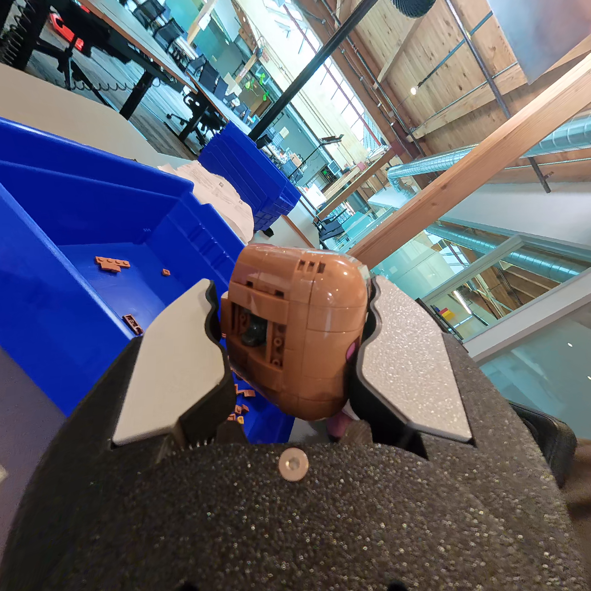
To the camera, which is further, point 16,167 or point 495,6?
point 495,6

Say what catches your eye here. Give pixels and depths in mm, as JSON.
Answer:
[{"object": "rounded brown brick-built model", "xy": [307, 329], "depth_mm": 81}, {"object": "grey table", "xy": [64, 108], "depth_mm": 380}, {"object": "blue bin", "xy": [80, 223], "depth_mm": 232}]

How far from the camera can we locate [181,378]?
0.236ft

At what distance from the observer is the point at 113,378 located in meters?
0.072

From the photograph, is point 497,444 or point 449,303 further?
point 449,303

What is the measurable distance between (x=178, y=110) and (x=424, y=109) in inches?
176.73

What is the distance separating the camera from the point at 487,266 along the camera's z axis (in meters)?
2.804

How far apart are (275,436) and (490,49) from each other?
4.468m

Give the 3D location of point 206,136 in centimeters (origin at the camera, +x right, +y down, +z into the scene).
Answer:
(-155.1, -275.8, 430.1)

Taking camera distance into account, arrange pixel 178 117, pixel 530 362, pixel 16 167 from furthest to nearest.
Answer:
1. pixel 178 117
2. pixel 530 362
3. pixel 16 167

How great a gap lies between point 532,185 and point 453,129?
1773 millimetres

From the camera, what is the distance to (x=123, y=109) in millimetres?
2513

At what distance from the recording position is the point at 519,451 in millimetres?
55

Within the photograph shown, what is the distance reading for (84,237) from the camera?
9.76 inches

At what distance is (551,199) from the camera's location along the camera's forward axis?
107.32 inches

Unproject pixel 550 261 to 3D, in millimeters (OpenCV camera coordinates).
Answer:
(3093, -417, 3010)

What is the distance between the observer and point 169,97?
4532 millimetres

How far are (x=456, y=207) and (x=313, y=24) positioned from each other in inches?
171.82
